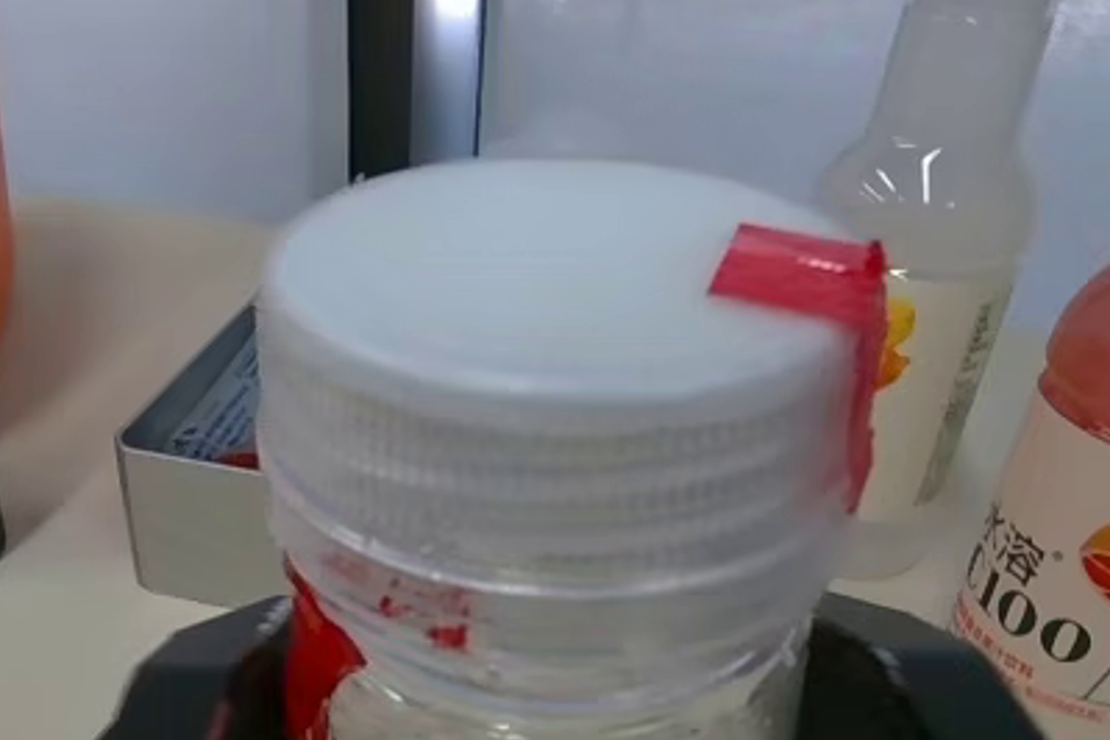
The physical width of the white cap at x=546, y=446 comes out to 0.038 meters.
